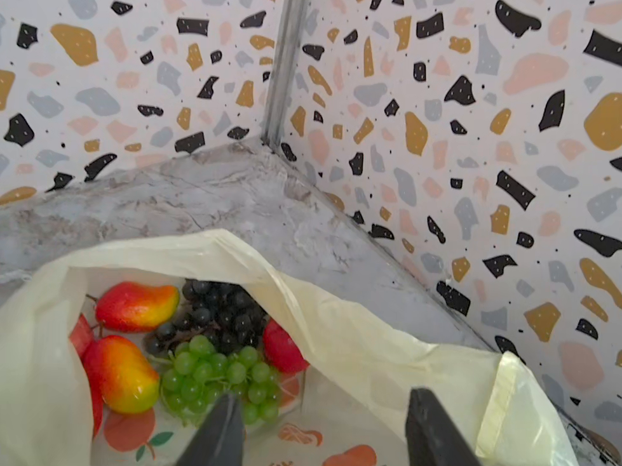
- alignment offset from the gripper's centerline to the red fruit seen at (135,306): left by 20 cm, down by 24 cm
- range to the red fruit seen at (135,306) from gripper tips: 42 cm
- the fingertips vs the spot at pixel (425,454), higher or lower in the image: higher
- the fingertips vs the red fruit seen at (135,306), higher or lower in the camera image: lower
